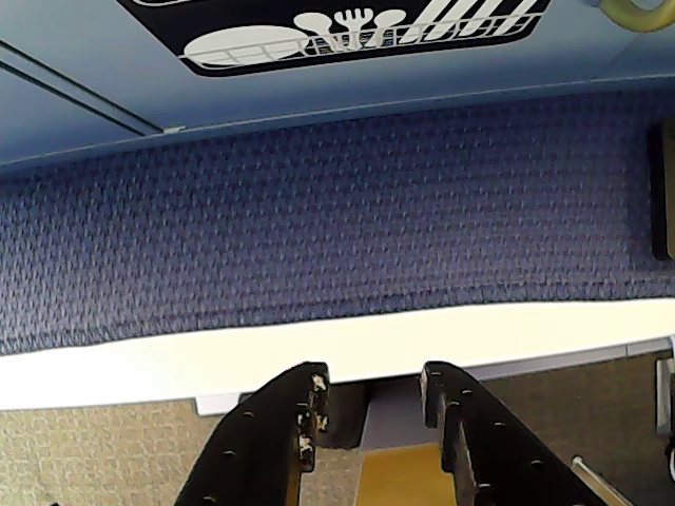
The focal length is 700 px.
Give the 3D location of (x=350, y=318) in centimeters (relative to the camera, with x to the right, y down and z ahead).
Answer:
(-0.5, 3.4, 34.6)

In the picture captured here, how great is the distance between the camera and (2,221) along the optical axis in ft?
1.13

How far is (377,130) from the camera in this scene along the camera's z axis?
1.100 feet

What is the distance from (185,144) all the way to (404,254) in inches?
4.74

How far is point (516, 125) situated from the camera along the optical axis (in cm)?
33.5

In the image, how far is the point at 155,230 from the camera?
0.34m

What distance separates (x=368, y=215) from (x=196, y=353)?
11.3 cm

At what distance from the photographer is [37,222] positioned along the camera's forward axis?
34.2cm

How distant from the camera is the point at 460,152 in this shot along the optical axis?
335 millimetres

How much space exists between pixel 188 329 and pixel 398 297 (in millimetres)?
107

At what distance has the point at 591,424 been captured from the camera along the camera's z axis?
109.5 cm

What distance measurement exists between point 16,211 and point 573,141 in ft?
0.93

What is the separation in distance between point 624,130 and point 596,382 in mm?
832

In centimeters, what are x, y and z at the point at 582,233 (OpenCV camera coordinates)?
(10.9, -0.8, 33.8)

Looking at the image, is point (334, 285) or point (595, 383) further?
point (595, 383)

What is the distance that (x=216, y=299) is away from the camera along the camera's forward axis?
0.34m

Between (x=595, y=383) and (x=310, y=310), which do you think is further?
(x=595, y=383)

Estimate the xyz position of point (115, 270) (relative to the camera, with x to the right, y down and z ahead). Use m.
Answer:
(-0.124, 0.010, 0.343)

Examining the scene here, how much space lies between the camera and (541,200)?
33.7 centimetres

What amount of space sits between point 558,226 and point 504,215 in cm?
2.8

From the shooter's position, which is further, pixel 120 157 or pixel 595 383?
pixel 595 383
